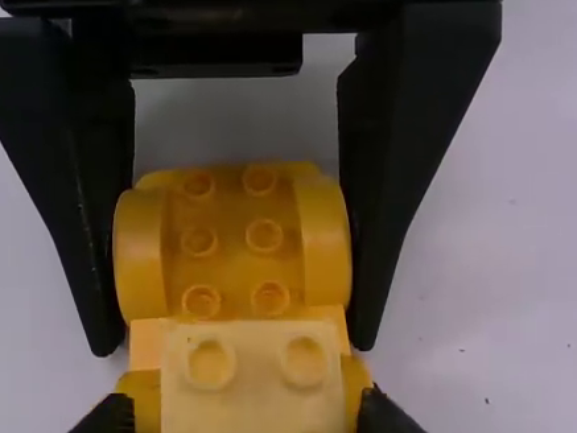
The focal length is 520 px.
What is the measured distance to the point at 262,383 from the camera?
0.086 metres

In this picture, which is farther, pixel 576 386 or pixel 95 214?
pixel 576 386

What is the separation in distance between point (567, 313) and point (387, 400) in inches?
3.39

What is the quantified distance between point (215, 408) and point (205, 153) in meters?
0.100

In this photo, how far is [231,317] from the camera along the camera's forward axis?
0.352 feet

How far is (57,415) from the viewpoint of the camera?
0.127 metres

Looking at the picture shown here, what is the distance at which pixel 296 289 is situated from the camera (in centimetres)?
11.2

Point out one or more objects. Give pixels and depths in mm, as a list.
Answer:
- pale brick (260,415): 83 mm

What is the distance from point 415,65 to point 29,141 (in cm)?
7.4

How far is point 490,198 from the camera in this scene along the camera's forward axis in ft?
0.539

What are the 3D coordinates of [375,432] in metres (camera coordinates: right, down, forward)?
(0.013, 0.033, 0.080)

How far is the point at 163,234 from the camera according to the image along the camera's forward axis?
0.352 ft

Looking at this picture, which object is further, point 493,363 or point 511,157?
point 511,157

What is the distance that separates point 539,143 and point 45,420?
0.556ft

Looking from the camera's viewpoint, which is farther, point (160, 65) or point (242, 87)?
point (242, 87)

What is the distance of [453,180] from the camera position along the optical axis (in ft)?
0.548

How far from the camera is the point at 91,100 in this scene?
0.351 feet

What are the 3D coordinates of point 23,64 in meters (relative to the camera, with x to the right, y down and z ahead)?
(-0.048, -0.028, 0.090)
